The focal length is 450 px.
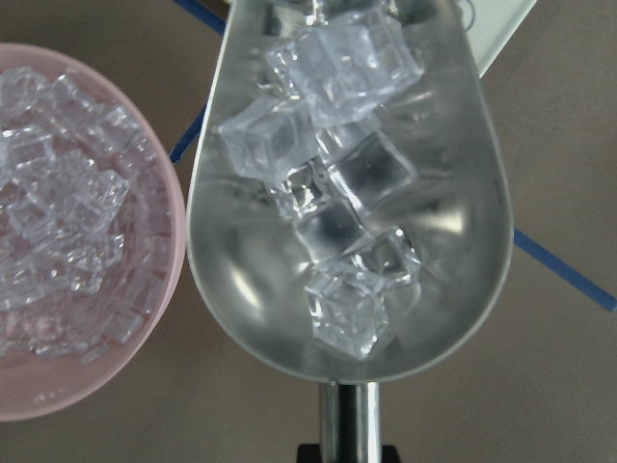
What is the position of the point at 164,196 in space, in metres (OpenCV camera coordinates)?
(-0.084, -0.020, 0.259)

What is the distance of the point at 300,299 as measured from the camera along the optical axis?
13.5 cm

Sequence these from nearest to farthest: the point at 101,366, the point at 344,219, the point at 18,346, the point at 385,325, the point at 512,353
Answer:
1. the point at 385,325
2. the point at 344,219
3. the point at 101,366
4. the point at 18,346
5. the point at 512,353

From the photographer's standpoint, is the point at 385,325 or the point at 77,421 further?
the point at 77,421

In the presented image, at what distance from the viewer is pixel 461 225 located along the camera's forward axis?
0.174m

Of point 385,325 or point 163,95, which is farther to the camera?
point 163,95

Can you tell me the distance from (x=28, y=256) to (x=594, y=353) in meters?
0.386

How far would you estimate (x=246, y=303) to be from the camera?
134mm

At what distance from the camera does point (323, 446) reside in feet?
0.332

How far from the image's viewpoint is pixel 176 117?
0.331 meters

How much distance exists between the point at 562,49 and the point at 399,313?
0.931 feet

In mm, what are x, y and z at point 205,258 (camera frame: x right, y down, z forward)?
(-32, 9, 137)

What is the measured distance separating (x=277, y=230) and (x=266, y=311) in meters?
0.029

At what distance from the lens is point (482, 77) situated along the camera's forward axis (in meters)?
0.322

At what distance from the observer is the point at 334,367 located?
0.113 metres

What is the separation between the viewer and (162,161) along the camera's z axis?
0.234m

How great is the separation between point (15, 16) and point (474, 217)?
1.189 feet

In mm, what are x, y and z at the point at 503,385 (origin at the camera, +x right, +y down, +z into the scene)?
(140, 112, 321)

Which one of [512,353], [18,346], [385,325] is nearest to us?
[385,325]

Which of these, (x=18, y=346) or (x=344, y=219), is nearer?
(x=344, y=219)

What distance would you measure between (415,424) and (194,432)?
0.163m

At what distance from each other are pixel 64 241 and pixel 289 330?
21.3 cm

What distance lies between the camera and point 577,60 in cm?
31.8
